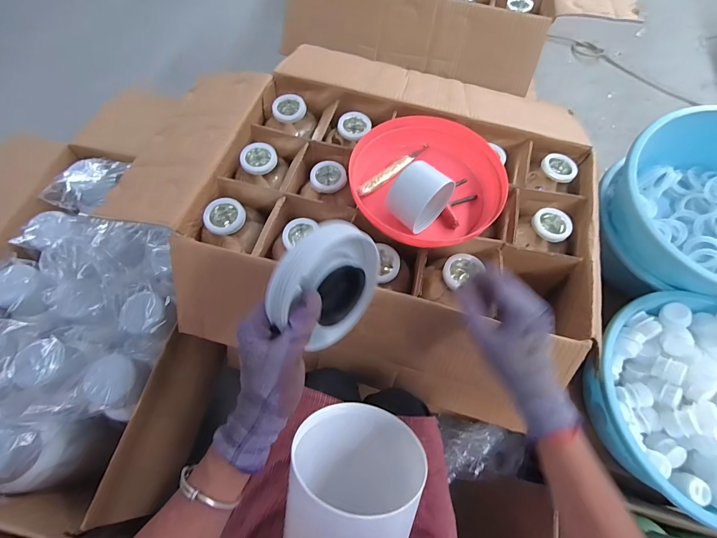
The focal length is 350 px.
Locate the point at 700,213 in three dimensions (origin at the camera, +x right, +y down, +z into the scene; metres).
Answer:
(0.673, -0.110, 0.693)

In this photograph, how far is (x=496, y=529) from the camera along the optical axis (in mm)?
577

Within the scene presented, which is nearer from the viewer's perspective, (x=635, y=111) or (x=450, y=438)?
(x=450, y=438)

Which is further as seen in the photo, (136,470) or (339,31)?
(339,31)

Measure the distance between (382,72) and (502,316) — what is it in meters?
0.565

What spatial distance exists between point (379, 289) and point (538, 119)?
1.546ft

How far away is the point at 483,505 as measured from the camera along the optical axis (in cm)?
60.9

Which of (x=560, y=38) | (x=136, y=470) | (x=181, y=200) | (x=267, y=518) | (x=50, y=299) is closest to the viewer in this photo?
(x=267, y=518)

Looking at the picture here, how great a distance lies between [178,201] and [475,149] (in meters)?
0.456

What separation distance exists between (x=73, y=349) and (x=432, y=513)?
641 millimetres

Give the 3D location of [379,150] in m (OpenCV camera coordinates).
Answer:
(0.032, -0.186, 0.553)

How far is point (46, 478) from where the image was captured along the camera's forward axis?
2.014ft

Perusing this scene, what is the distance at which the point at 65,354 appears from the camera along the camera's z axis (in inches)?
24.14

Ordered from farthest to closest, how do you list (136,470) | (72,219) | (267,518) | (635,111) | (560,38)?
(560,38) → (635,111) → (72,219) → (136,470) → (267,518)

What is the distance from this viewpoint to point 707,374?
0.576 metres

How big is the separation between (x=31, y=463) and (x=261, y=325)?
581 mm

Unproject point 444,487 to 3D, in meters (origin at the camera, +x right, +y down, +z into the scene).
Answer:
(0.118, 0.299, 0.483)

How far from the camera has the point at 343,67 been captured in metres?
0.692

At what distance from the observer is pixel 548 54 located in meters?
1.516

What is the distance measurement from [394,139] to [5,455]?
76.0 centimetres

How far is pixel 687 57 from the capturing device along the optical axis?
62.79 inches

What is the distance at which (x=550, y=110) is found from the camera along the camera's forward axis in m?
0.714
